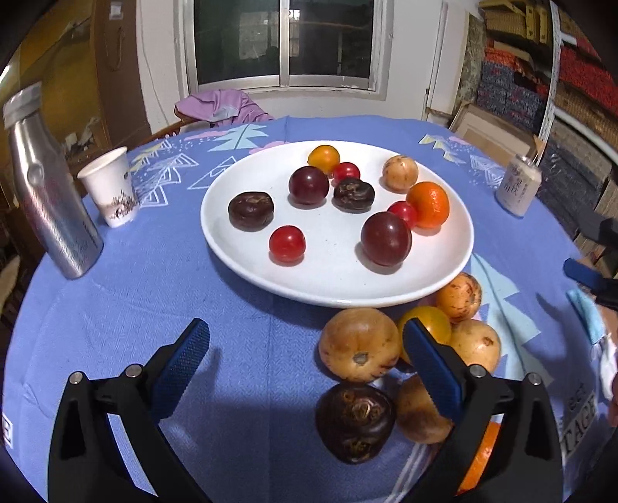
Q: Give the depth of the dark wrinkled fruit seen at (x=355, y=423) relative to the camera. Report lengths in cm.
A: The camera is 9 cm from the dark wrinkled fruit seen at (x=355, y=423).
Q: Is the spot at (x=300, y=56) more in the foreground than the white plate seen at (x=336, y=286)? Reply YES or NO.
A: NO
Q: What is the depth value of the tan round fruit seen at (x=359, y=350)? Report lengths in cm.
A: 11 cm, roughly.
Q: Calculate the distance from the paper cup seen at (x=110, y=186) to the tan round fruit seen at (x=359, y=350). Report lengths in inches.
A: It comes to 12 in.
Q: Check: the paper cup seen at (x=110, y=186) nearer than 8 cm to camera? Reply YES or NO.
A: NO
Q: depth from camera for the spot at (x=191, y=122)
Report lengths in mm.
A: 869 mm.
